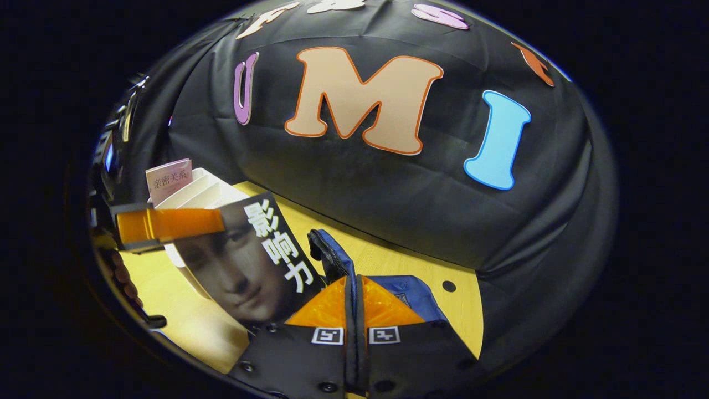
[INFO] range to the yellow wooden table at [388, 257]: 0.541 m
[INFO] the black cloth wall at [388, 194] depth (from camera): 0.478 m
[INFO] the spot at pixel [289, 85] to the spot at pixel [474, 123] depth separation: 0.054 m
[INFO] the black cloth wall at [388, 194] → the yellow wooden table at [388, 257] length: 0.235 m
[INFO] the spot at pixel [345, 88] distance from lens: 0.336 m
[INFO] estimated depth of the spot at pixel [435, 164]: 0.388 m
[INFO] the spot at pixel [456, 144] depth (from camera): 0.344 m
